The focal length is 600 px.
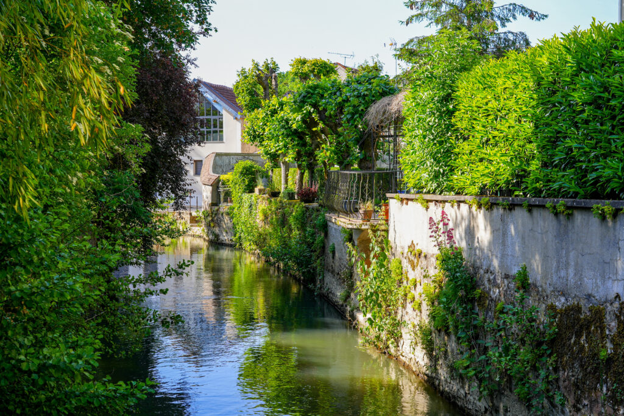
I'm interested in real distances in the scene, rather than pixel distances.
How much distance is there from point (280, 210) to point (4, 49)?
19.5 meters

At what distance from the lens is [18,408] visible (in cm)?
488

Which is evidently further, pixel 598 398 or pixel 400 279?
pixel 400 279

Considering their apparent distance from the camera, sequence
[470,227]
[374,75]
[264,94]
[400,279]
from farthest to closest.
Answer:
[264,94], [374,75], [400,279], [470,227]

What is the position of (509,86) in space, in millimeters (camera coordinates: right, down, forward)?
(2463, -1518, 7449)

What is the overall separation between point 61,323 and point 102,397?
51.0 inches

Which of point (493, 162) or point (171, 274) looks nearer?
point (493, 162)

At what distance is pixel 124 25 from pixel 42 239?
5581mm

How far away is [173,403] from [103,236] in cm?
409

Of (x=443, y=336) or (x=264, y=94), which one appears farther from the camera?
(x=264, y=94)

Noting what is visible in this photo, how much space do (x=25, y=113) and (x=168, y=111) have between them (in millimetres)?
11306

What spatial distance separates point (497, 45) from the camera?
2906cm

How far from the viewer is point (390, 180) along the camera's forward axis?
1481 centimetres

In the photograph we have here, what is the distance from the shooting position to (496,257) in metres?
7.77

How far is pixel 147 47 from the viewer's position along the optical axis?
15.2 m

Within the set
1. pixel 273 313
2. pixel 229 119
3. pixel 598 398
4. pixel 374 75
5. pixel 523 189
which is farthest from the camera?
pixel 229 119

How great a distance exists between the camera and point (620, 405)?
525cm

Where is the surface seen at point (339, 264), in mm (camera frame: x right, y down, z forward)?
(737, 1507, 15906)

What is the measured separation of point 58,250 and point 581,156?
5.28 metres

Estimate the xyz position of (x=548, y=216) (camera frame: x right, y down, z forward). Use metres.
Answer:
(2.57, 0.09, 6.49)

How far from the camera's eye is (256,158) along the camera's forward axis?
40.4m

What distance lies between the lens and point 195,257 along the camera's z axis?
90.8ft

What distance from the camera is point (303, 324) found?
14750mm
